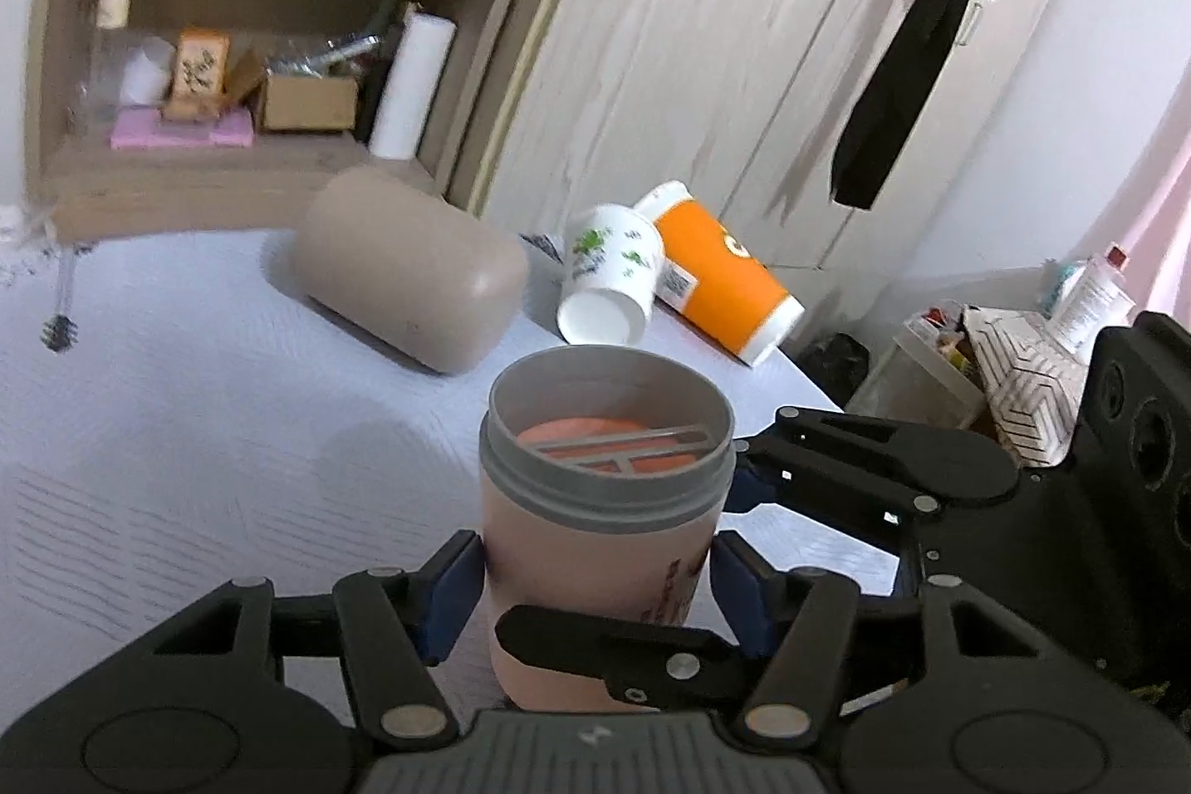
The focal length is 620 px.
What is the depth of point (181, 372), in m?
0.235
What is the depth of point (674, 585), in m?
0.133
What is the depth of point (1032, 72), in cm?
101.6
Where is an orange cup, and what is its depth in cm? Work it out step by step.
Position in the image: (710, 280)
Endpoints: (635, 204), (775, 347)
Size in pixels = √((775 − 635)² + (347 − 204)²) = 200 px
Physical size ≈ 14.2 cm
Depth = focal length × physical size ÷ size in pixels = 620 × 14.2 ÷ 200 = 44.0 cm
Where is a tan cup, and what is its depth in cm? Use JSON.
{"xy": [614, 542], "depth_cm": 12.2}
